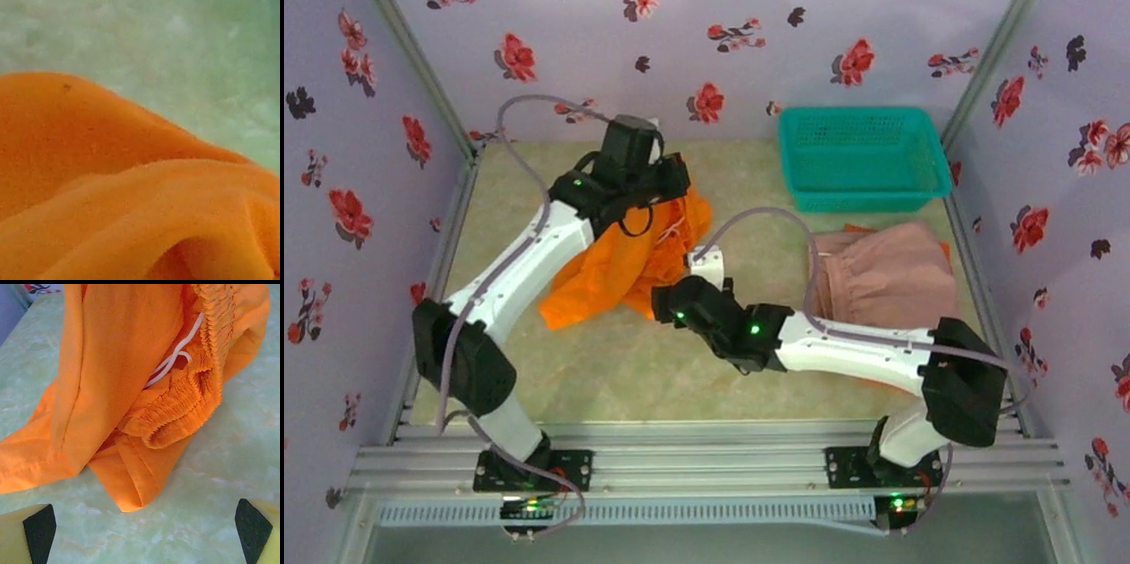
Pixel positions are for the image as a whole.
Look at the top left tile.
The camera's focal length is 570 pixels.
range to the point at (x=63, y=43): 0.418 m
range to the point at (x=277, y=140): 0.451 m
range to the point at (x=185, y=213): 0.067 m
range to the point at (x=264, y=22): 0.489 m
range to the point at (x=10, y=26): 0.410 m
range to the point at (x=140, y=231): 0.067 m
